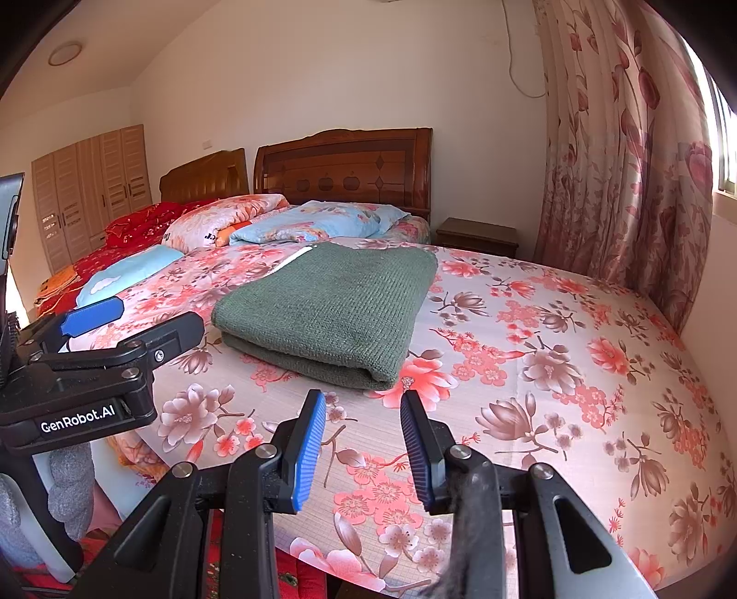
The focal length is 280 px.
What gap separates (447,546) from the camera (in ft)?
0.455

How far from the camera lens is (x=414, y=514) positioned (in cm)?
16.3

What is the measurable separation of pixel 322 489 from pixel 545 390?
0.235 m

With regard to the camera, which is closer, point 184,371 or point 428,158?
point 184,371

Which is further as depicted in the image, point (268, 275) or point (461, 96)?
point (461, 96)

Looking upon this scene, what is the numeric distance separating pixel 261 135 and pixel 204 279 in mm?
2251

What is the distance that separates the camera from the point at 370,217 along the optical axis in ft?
4.431

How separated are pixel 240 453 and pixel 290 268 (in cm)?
23.1

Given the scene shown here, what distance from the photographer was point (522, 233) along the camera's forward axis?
1.584 metres

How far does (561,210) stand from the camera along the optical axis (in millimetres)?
1001

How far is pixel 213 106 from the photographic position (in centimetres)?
204.8

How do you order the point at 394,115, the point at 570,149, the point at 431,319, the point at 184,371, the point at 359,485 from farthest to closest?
the point at 394,115 → the point at 570,149 → the point at 431,319 → the point at 184,371 → the point at 359,485

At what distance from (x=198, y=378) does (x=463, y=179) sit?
6.074 ft

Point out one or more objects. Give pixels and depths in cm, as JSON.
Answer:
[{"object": "garment", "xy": [330, 308], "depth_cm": 27.0}]

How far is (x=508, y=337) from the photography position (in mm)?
320

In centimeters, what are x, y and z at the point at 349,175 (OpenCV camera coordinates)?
(-9.5, -102.9, 181.3)

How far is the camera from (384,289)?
0.937 ft

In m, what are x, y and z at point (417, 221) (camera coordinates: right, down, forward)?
(0.330, -0.600, 1.612)
